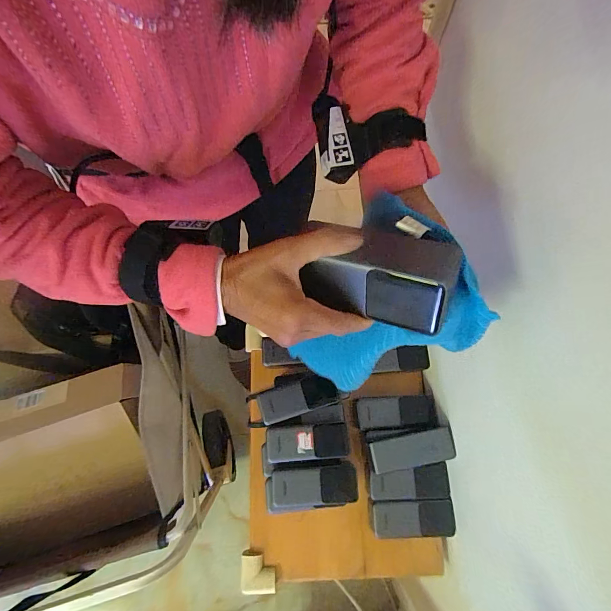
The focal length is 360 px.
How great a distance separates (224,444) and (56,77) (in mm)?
931

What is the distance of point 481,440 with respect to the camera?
1.622 ft

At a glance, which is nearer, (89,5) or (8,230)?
(89,5)

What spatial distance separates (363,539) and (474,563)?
17.6cm

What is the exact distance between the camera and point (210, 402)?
1.124m

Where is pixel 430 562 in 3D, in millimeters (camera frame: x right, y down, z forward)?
(209, 430, 609)

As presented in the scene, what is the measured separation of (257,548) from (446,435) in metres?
0.375

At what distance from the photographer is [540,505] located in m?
0.378

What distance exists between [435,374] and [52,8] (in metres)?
0.641

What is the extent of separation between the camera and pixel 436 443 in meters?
0.591

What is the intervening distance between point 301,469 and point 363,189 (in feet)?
1.400

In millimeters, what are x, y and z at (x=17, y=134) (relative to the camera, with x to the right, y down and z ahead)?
(-187, -111, 236)

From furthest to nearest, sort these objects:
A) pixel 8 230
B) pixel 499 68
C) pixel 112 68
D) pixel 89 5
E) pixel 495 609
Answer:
1. pixel 495 609
2. pixel 499 68
3. pixel 8 230
4. pixel 112 68
5. pixel 89 5

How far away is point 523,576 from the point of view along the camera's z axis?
0.409 meters

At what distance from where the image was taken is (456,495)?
0.590 meters

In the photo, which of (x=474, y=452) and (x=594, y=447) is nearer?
(x=594, y=447)

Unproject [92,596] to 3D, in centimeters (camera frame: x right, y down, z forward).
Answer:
(-28.4, 38.8, 48.5)

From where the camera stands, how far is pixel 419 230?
290 millimetres

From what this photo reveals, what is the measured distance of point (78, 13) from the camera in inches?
7.02

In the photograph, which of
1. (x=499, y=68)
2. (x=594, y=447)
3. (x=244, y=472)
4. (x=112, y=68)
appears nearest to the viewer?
(x=112, y=68)

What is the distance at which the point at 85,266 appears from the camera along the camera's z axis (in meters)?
0.273

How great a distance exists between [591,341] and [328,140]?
28.9cm

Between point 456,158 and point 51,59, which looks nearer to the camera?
point 51,59
